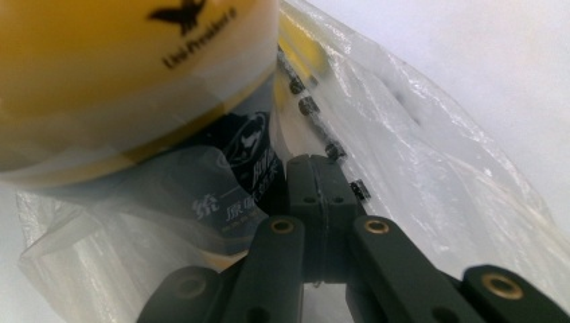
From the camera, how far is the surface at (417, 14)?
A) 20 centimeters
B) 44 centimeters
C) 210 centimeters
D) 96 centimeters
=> A
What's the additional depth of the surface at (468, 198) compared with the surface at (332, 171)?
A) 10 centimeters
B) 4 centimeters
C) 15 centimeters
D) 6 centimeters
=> B
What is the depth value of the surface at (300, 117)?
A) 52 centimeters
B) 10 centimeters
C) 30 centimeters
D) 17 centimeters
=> D
